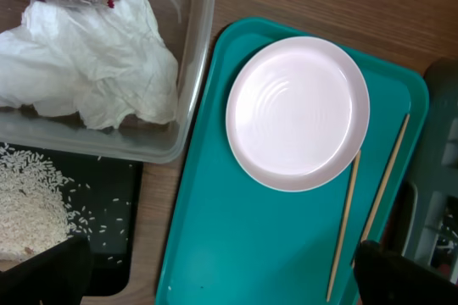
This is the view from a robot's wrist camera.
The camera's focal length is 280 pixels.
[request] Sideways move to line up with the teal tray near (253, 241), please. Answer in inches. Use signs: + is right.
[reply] +1.5
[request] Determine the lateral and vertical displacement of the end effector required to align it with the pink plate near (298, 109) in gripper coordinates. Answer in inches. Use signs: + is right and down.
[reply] [+3.6, +1.2]
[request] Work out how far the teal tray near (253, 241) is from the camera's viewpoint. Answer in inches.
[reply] 14.9
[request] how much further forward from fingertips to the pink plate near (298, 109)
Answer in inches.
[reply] 10.4
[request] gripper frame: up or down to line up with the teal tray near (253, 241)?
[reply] down
